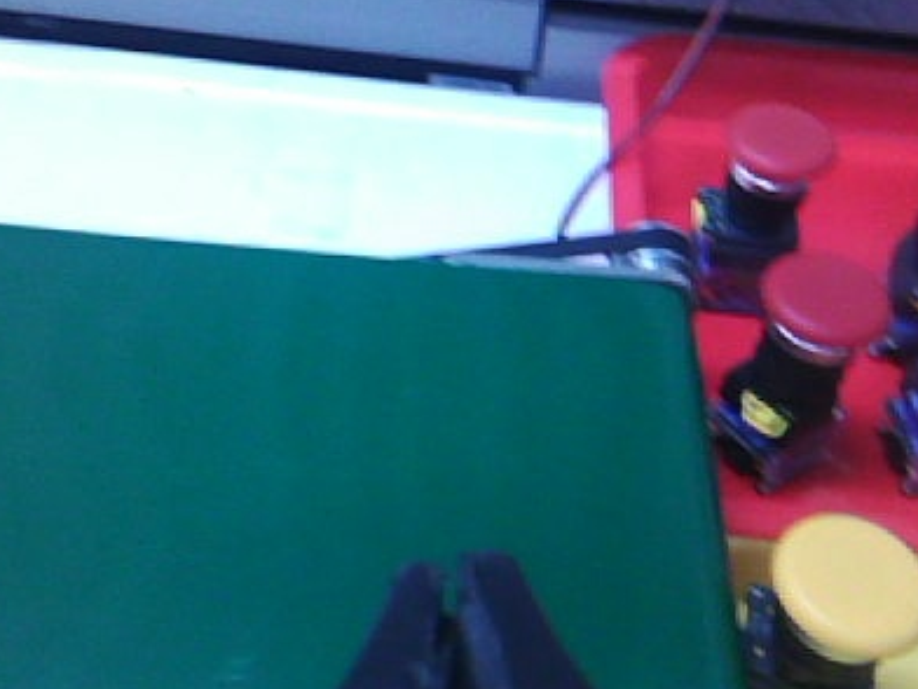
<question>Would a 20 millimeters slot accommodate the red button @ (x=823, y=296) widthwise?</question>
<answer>no</answer>
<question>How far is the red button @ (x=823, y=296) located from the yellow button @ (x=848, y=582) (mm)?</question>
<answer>Looks like 97 millimeters.</answer>
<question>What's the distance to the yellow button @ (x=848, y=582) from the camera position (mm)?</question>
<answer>278 millimeters from the camera.</answer>
